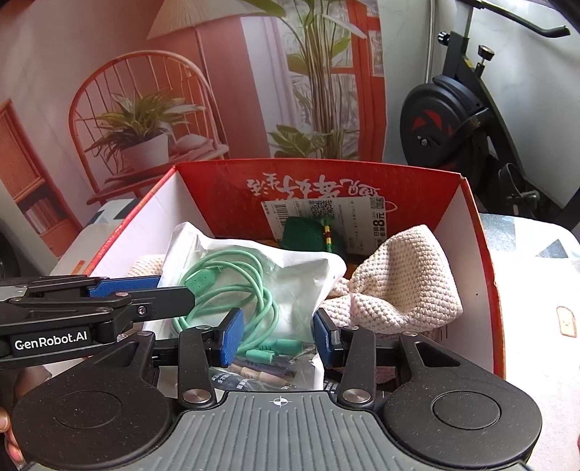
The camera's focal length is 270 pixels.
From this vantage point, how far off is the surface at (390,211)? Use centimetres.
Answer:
approx. 24.2 centimetres
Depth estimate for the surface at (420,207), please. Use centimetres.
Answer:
approx. 22.7 centimetres
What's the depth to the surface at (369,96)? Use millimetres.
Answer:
approx. 665 millimetres
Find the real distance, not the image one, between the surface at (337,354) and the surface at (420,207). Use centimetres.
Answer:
approx. 19.1 centimetres
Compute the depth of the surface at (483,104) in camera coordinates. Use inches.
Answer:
approx. 21.3 inches
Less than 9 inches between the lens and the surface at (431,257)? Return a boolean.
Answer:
true
